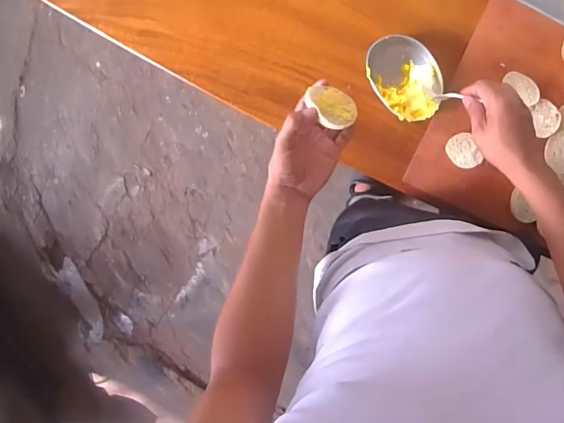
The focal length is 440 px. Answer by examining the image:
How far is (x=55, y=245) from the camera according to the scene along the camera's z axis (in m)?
1.86

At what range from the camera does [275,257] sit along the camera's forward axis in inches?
19.16

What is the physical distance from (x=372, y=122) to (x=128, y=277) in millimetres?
1425

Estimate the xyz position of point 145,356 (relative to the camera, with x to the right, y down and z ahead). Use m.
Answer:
(-0.613, 0.630, 1.772)

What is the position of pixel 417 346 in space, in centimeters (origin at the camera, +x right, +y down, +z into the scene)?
(9.5, 10.3, 30.7)

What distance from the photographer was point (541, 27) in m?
0.55

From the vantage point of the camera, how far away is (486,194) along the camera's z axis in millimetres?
626

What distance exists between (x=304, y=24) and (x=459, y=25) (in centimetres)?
25.5

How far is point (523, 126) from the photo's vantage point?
45.5 centimetres

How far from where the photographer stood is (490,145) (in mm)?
468

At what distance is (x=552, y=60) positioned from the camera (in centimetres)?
56.0

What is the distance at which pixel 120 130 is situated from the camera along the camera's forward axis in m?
1.67

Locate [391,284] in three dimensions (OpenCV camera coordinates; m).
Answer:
(0.103, 0.073, 0.417)

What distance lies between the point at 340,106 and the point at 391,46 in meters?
0.21

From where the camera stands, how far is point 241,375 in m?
0.41

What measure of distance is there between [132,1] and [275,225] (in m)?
0.54
